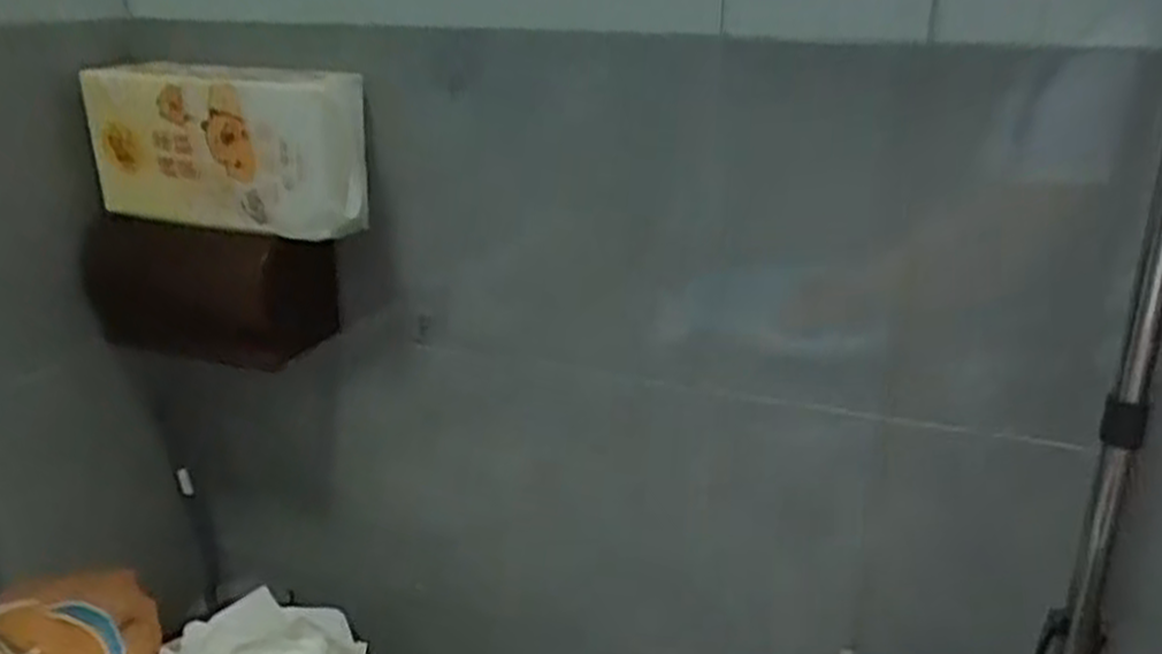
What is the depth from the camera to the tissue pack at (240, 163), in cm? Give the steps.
Opposite edges: (91, 143), (367, 159)
Physical size across the view ~ 24.6 cm
Apparent size = sqrt((367 - 91)**2 + (159 - 143)**2) = 276 px
Focal length ~ 910 px
Depth = focal length * physical size / apparent size = 910 * 24.6 / 276 = 81.1 cm
